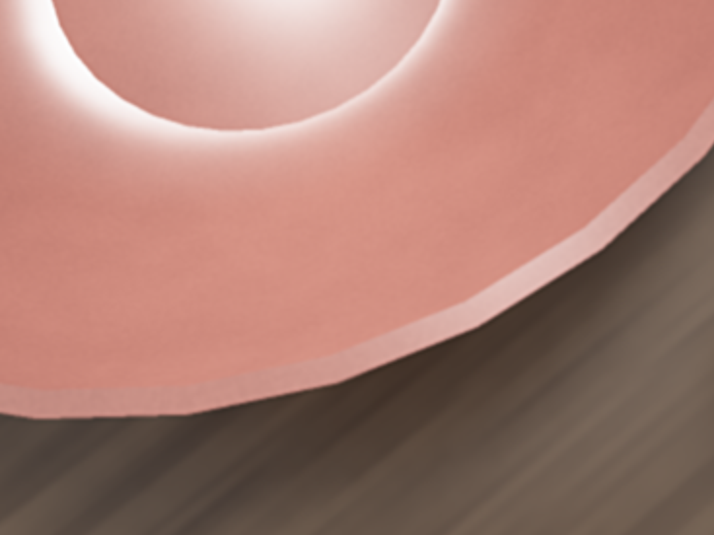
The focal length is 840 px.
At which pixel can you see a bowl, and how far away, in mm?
(267, 47), 158 mm

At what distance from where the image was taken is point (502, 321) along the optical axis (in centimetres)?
14.6

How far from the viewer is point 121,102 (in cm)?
15.8

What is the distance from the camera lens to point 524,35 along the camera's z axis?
0.145 meters

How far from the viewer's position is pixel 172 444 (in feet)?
0.484

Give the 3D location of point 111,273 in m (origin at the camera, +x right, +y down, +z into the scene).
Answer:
(-0.037, 0.001, 0.130)

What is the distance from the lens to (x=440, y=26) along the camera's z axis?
15.4cm

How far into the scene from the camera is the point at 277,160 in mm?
151

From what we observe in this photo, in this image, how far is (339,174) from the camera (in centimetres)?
14.6

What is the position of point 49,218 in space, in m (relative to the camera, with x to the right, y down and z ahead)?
(-0.050, -0.008, 0.140)

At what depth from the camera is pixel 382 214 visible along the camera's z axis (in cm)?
13.3
